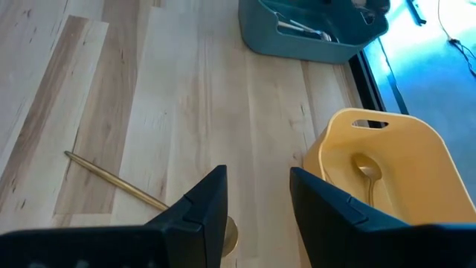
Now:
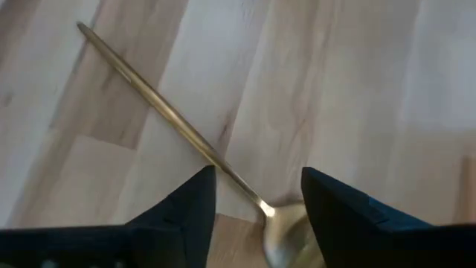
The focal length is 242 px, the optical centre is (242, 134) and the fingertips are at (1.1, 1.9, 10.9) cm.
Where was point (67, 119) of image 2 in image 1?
[64, 207]
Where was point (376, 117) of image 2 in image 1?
[243, 165]
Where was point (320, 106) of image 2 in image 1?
[211, 165]
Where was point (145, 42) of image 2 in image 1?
[106, 152]
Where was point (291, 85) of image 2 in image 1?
[194, 157]
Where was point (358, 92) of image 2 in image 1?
[230, 154]
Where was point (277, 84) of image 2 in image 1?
[186, 158]
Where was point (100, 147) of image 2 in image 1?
[88, 218]
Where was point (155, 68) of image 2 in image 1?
[115, 164]
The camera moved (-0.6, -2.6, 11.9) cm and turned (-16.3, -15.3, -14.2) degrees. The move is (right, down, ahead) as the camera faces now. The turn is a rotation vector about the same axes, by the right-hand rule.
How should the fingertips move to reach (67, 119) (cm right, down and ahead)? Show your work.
Same point in image 1: (64, 207)
Lens distortion: small
With the camera's turn undone = (64, 207) rotated by (16.3, 15.3, 14.2) degrees = (149, 100)
Disparity in x = 149 - 67 = 82 px
Pixels from centre = 149 - 242 = -93 px
Depth = (focal length × move right - pixels from centre × move ahead) / disparity = (242 × (-0.6) - (-93) × 11.9) / 82 = (-145.2 - (-1106.7)) / 82 = 961.5 / 82 = 11.7 cm
Right of the camera ≈ -8.6 cm
Down from the camera ≈ -0.7 cm
Offset = (right, down, depth) - fingertips = (-8.6, -0.7, 11.7) - (1.1, 1.9, 10.9) = (-9.7, -2.6, 0.8) cm
Between the fingers? no
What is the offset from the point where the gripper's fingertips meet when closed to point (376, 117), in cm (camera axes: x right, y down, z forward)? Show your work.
Same point in image 1: (243, 165)
Lens distortion: small
With the camera's turn undone = (243, 165) rotated by (16.3, 15.3, 14.2) degrees = (310, 103)
Disparity in x = 310 - 376 = -66 px
Pixels from centre = 310 - 242 = 68 px
Depth = (focal length × move right - pixels from centre × move ahead) / disparity = (242 × (-0.6) - 68 × 11.9) / (-66) = (-145.2 - 809.2) / (-66) = -954.4 / (-66) = 14.5 cm
Right of the camera = (x - centre x) × depth / focal length = (376 - 242) × 14.5 / 242 = 8.0 cm
Down from the camera = (y - centre y) × depth / focal length = (117 - 134) × 14.5 / 242 = -1.0 cm
Offset = (right, down, depth) - fingertips = (8.0, -1.0, 14.5) - (1.1, 1.9, 10.9) = (6.9, -2.9, 3.6) cm
Between the fingers? no
